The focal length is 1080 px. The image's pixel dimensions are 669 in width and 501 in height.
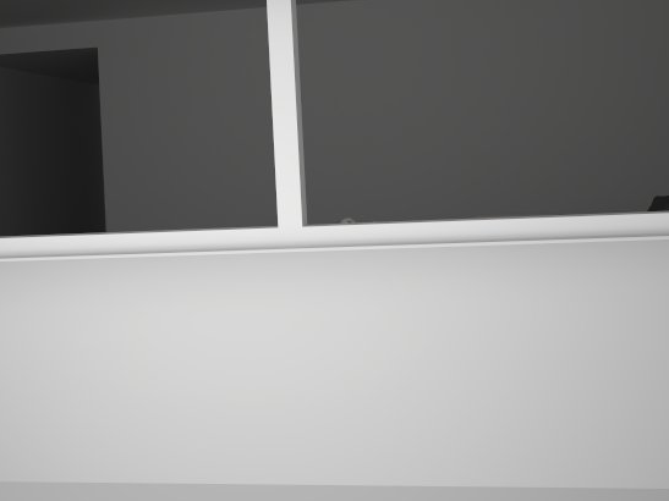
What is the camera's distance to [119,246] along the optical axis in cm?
359

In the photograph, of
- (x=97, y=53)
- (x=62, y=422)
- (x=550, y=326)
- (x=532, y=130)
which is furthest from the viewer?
(x=97, y=53)

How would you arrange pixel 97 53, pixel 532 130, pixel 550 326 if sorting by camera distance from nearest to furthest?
1. pixel 550 326
2. pixel 532 130
3. pixel 97 53

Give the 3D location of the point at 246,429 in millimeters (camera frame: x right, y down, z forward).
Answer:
(-317, 638, 3920)

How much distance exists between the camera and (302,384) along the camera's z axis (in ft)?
12.7

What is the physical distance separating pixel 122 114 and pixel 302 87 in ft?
5.34

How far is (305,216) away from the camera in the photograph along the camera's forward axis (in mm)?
3577

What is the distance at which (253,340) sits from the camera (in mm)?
3888

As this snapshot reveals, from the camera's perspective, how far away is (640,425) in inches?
148

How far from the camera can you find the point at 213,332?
390 centimetres

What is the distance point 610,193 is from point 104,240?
615 cm

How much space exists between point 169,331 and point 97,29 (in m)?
6.06

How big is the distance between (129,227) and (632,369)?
21.0ft

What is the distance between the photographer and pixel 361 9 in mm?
9042

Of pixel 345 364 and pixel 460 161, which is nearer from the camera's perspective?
pixel 345 364

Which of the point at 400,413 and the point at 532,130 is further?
the point at 532,130

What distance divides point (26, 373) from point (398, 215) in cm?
548

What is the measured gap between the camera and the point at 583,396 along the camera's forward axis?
3.77m

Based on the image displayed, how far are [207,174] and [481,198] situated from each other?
2.35 m

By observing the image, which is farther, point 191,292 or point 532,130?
point 532,130

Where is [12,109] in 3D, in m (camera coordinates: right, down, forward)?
(-3.32, -1.45, 10.83)

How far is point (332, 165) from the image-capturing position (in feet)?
30.2

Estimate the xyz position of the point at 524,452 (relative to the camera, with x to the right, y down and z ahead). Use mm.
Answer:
(638, 680, 3807)
